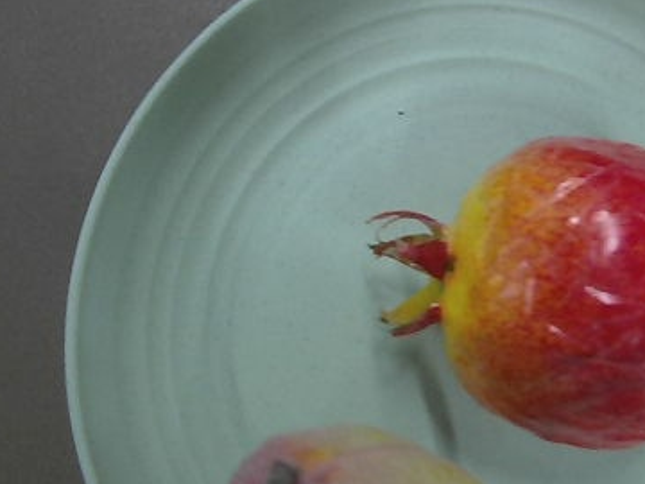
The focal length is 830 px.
**Question:** The spot at pixel [88, 219] or the spot at pixel [597, 239]: which one is farther away from the camera?
**Answer:** spot at pixel [88, 219]

**Question:** Of the spot at pixel [76, 461] and the spot at pixel [572, 368], which lies nearer to the camera?
**Answer:** spot at pixel [572, 368]

**Question:** how far between the spot at pixel [296, 171] and the spot at pixel [597, 239]
Answer in inches. Just the number.
**Answer:** 3.8

**Question:** Give me the depth of the spot at pixel [296, 171]. Answer in inches. Just the number.
**Answer:** 9.6

**Question:** In terms of distance to the camera, which is greater: the spot at pixel [341, 416] or the spot at pixel [495, 302]?
**Answer:** spot at pixel [341, 416]

**Question:** How far is the spot at pixel [76, 461] to the spot at pixel [341, 416] in inches? Just the number.
**Answer:** 3.0

**Question:** In three-dimensional space, how far apart are the spot at pixel [495, 302] and the spot at pixel [572, 368] in inches? Just the number.
**Answer:** 0.9

